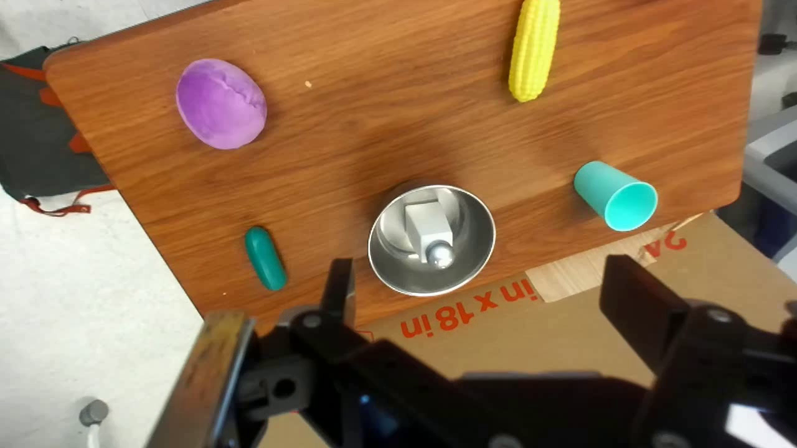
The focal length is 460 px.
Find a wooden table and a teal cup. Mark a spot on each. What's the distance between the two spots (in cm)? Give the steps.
Wooden table: pixel (374, 94), depth ≈ 39.6 cm
Teal cup: pixel (613, 194), depth ≈ 40.6 cm
Difference in the image plane ≈ 22.9 cm
Depth difference = 40.6 − 39.6 = 1.0 cm
Distance = √(difference in the image plane² + depth difference²) = √(22.9² + 1.0²) = 22.9 cm
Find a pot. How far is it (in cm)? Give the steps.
Pixel: (464, 271)
Opposite edges: (416, 188), (446, 293)
Size in the image = √((446 − 416)² + (293 − 188)²) = 109 px
True size ≈ 11.0 cm
Depth = focal length × true size ÷ size in the image = 460 × 11.0 ÷ 109 = 46.4 cm
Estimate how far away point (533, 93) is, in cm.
38.5
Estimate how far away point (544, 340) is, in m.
0.488
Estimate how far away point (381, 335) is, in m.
0.528
